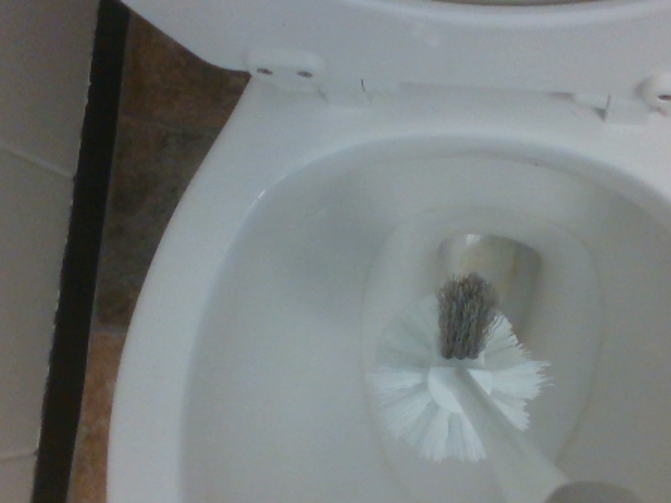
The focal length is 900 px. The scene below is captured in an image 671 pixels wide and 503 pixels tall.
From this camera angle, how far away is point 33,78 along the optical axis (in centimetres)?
74.6

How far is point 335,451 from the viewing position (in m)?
0.588

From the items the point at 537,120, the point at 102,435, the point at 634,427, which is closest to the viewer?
the point at 537,120

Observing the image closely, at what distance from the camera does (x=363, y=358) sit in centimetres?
62.0

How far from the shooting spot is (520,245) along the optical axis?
70.1 cm

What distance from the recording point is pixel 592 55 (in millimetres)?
386

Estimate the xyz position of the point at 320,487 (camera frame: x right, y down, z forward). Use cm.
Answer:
(-0.9, 14.9, 56.9)

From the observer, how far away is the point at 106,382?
0.856 meters

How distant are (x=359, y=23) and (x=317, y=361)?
261 millimetres

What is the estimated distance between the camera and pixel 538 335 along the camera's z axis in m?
0.654

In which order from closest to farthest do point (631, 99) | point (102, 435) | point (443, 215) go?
point (631, 99) < point (443, 215) < point (102, 435)

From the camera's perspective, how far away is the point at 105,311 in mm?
867

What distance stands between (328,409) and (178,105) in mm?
411

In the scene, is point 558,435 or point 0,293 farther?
point 0,293

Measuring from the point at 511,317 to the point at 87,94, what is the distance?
1.422 ft

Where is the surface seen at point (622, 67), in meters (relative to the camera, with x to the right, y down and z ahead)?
(0.125, -0.080, 0.392)

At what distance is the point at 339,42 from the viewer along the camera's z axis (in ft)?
1.343

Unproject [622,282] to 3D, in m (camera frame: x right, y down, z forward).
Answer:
(0.180, 0.020, 0.562)

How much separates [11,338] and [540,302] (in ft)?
1.362

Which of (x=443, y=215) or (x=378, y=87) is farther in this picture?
(x=443, y=215)

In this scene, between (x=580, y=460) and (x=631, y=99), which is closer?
(x=631, y=99)

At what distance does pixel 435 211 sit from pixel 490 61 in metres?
0.232

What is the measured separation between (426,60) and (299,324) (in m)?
0.218
